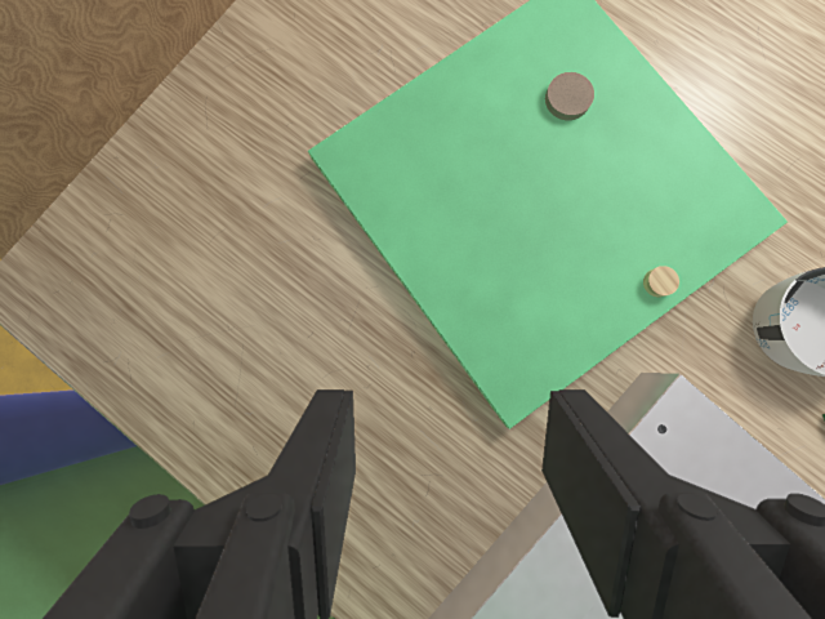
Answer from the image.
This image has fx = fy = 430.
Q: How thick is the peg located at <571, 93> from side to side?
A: 1.1in
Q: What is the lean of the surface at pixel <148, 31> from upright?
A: 0°
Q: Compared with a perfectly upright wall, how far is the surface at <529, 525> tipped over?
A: 0°
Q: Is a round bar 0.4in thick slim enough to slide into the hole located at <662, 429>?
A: No
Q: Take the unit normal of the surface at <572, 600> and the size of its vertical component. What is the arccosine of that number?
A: 0°
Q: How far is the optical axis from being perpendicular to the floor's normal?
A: 83°
